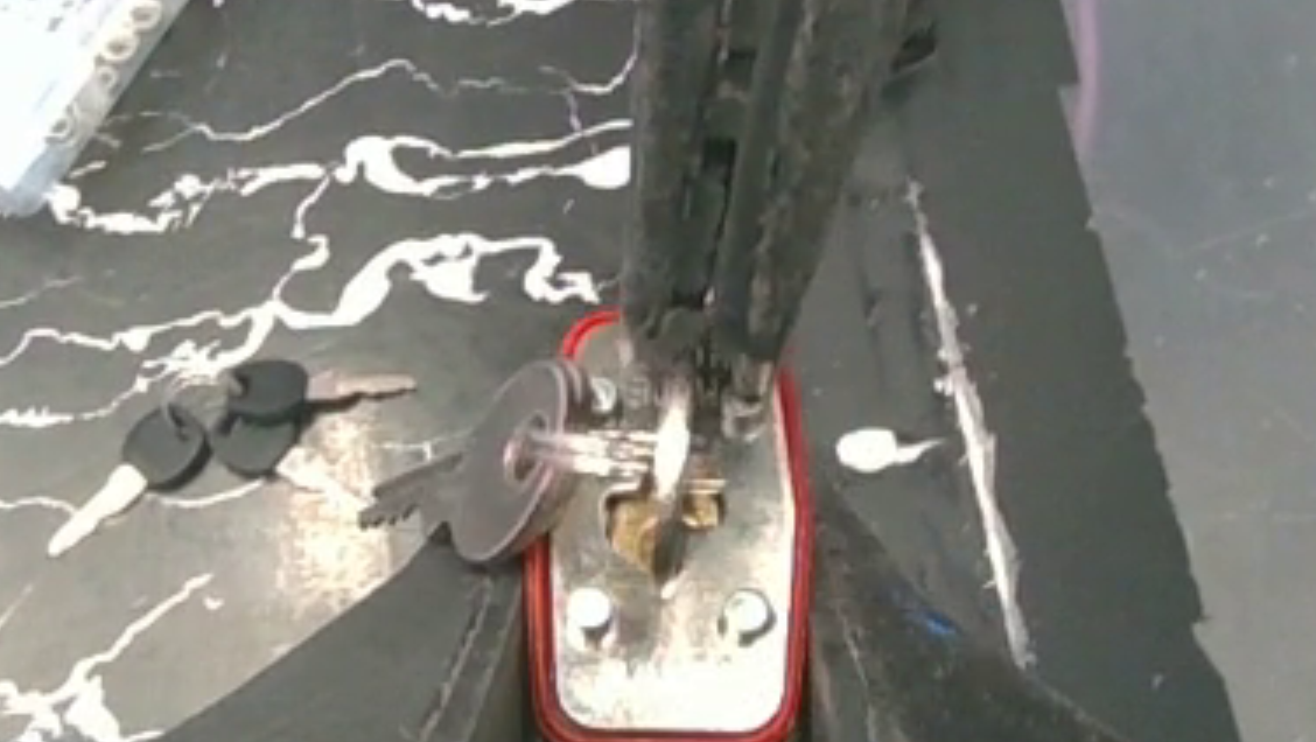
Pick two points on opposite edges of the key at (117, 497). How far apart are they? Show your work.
Actual span ≈ 5.4 cm
Edges: (60, 555), (197, 418)
Span in pixels = √((197 − 60)² + (555 − 418)²) = 194 px
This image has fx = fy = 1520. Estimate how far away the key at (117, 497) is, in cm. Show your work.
Depth = focal length × actual span ÷ span in pixels = 1520 × 5.4 ÷ 194 = 42.3 cm
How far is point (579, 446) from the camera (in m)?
0.11
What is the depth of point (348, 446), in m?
0.45
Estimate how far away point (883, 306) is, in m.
0.47
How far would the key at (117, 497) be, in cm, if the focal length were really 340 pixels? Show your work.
Depth = focal length × actual span ÷ span in pixels = 340 × 5.4 ÷ 194 = 9.5 cm
